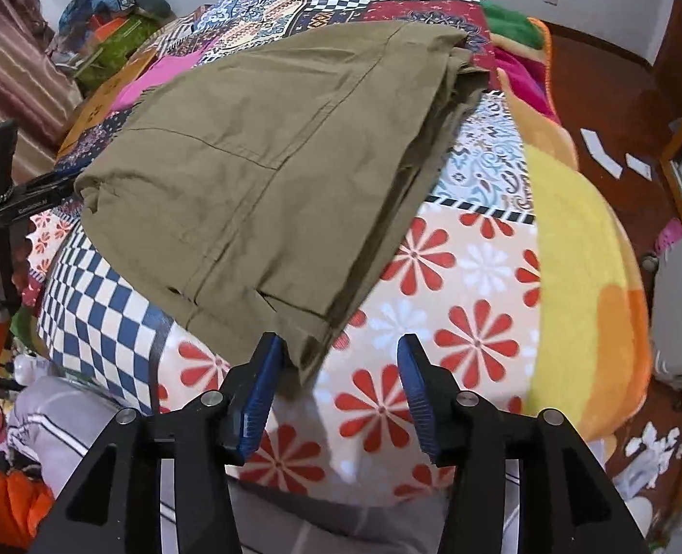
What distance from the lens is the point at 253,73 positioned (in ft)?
0.677

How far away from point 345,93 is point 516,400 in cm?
20.7

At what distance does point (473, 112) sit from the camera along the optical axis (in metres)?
0.197

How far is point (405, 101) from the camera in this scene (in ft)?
0.544

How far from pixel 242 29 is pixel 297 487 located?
1.707ft

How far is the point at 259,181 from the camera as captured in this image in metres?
0.155

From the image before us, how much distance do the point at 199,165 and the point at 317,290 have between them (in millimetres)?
116

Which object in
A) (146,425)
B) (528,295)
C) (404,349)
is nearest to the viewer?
(146,425)

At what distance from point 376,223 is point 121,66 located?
5.888ft

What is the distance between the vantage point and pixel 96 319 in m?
0.127

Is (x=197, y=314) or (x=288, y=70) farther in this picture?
(x=288, y=70)

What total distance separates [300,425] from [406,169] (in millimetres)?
144

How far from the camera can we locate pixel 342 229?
0.141 metres

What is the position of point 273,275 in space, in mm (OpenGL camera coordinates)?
(-31, 1, -134)

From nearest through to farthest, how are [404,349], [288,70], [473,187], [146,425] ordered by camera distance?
1. [146,425]
2. [404,349]
3. [473,187]
4. [288,70]

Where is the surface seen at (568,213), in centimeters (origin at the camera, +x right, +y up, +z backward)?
(14.8, 4.0, -15.1)

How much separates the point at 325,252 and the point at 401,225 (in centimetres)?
4.4

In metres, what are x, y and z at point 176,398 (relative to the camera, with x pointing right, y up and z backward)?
(-0.079, -0.059, -0.120)

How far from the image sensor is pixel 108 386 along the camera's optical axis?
0.427 ft

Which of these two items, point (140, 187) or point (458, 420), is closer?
point (458, 420)

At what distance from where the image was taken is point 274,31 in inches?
11.39

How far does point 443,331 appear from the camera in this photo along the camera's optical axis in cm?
13.3

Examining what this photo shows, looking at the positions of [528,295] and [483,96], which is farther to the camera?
[483,96]
